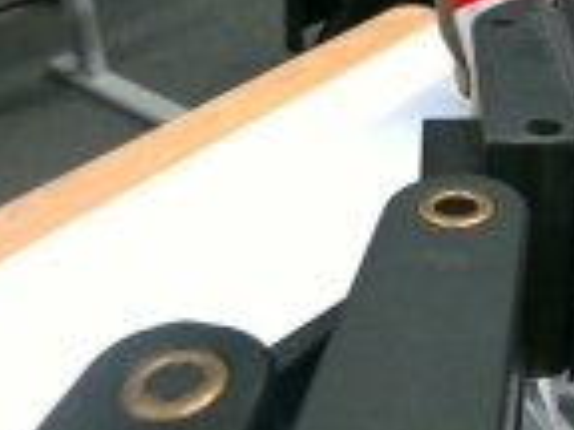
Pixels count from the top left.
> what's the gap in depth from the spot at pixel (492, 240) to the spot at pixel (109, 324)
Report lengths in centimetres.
39.7
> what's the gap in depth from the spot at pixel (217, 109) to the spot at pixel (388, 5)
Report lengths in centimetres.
96.9
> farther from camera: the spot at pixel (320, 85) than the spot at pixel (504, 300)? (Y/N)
Y
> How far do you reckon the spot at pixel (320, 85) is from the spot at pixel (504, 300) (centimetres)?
60.0
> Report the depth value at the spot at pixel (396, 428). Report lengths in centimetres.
5.6
